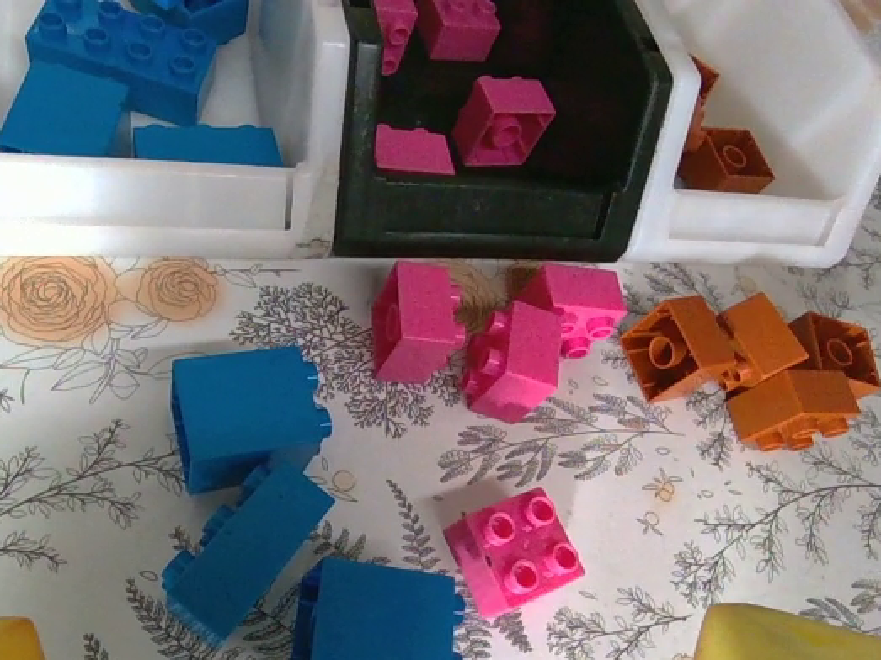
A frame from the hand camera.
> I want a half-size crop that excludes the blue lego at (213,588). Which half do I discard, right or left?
Left.
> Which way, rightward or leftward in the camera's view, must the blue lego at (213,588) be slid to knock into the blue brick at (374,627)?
Rightward.
